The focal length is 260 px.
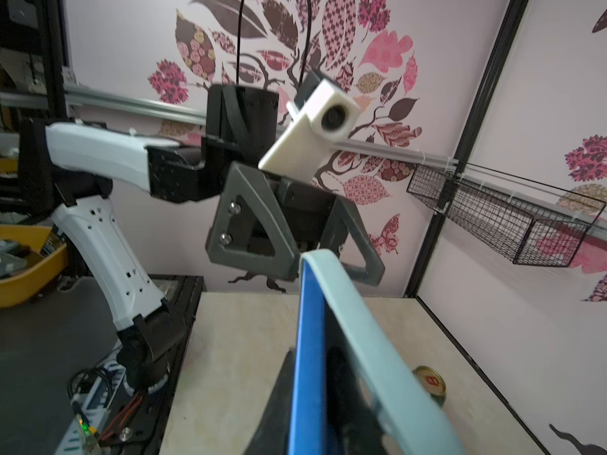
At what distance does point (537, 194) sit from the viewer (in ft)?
1.86

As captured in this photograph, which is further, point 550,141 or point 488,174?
point 488,174

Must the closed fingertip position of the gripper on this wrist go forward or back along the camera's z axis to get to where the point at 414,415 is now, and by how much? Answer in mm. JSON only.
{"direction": "back", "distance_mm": 44}

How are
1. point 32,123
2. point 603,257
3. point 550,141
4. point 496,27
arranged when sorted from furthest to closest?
1. point 496,27
2. point 550,141
3. point 603,257
4. point 32,123

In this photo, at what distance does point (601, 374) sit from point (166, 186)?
0.79 meters

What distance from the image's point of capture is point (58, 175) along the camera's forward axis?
37.3 cm

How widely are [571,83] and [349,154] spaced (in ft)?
1.65

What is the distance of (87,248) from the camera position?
399 mm

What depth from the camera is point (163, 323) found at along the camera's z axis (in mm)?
439

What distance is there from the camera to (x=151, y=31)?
0.55m

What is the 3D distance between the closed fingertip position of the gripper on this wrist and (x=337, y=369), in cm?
2.1

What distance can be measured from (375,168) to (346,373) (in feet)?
2.45

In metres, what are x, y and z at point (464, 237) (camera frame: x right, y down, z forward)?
(0.505, 0.028, 0.772)

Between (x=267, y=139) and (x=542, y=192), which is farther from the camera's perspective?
(x=542, y=192)

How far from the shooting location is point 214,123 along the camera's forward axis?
0.27 m

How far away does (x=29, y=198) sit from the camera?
0.38 m

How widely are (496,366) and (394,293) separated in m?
0.37

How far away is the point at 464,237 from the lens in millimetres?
769

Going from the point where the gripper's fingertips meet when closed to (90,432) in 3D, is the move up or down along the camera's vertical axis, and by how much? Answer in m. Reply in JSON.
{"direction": "down", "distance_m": 0.232}

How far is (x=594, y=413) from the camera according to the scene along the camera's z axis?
1.530ft

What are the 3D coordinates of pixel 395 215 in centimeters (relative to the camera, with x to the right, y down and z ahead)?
(30.8, -4.0, 83.8)

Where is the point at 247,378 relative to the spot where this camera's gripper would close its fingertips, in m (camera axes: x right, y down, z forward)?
(-0.117, 0.238, 0.436)

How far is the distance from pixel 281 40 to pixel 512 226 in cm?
70.1

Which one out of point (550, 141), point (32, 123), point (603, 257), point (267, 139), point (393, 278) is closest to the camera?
point (267, 139)

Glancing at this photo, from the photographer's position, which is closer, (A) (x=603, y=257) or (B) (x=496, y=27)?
(A) (x=603, y=257)

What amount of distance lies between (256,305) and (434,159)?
660 mm

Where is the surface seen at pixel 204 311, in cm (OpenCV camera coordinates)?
(-25.2, 19.9, 67.4)
